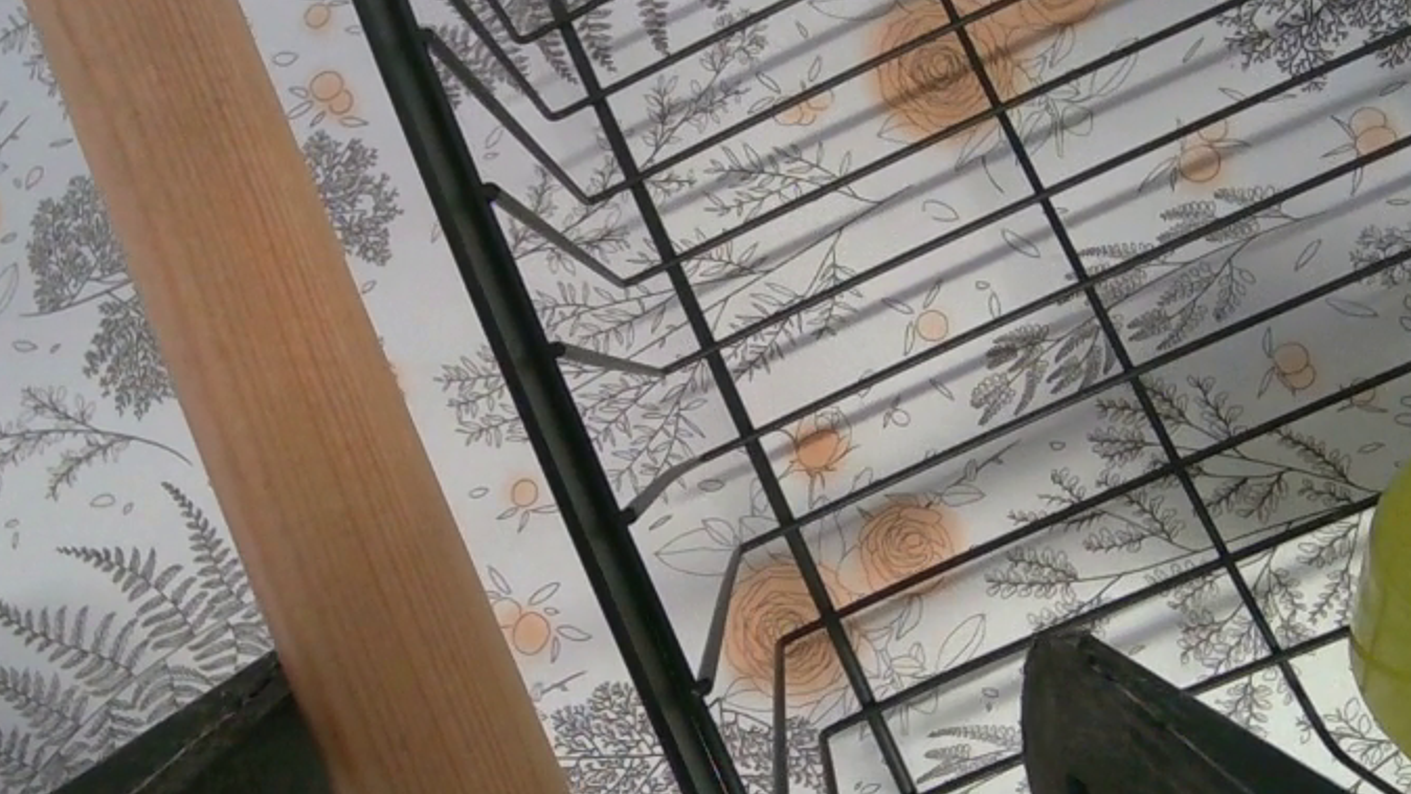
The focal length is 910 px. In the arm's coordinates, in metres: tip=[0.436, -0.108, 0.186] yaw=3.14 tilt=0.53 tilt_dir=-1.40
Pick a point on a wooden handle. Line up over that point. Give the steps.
Wooden handle: at (365, 579)
Where the gripper would land: (748, 524)
Error right in the image ≈ -0.026 m
Error up in the image ≈ 0.013 m (measured in the arm's xy plane; from this camera angle, the point appears below the landing spot)
Image right, in the arm's axes = (cos(yaw), sin(yaw)) = (cos(3.14), sin(3.14)) = (-1.000, 0.002)
Image up, in the arm's axes = (-sin(yaw), cos(yaw)) = (-0.002, -1.000)
Move = error right · image right + error up · image up = -0.026 · (-1.000, 0.002) + 0.013 · (-0.002, -1.000) = (0.026, -0.013) m
Target = tip + move = (0.436, -0.108) + (0.026, -0.013) = (0.462, -0.121) m
Length of the move = √(0.026² + (-0.013)²) = 0.029 m
Already lined up (within 0.02 m)? 0.029 ≥ 0.02, so no
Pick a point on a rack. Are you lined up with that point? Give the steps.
Rack: at (622, 168)
Where the gripper would land: (748, 524)
Error right in the image ≈ -0.035 m
Error up in the image ≈ 0.108 m
Image right, in the arm's axes = (cos(yaw), sin(yaw)) = (cos(3.14), sin(3.14)) = (-1.000, 0.002)
Image up, in the arm's axes = (-sin(yaw), cos(yaw)) = (-0.002, -1.000)
Move = error right · image right + error up · image up = -0.035 · (-1.000, 0.002) + 0.108 · (-0.002, -1.000) = (0.035, -0.108) m
Target = tip + move = (0.436, -0.108) + (0.035, -0.108) = (0.471, -0.216) m
Length of the move = √(0.035² + (-0.108)²) = 0.114 m
Lined up (within 0.02 m)? 0.114 ≥ 0.02, so no
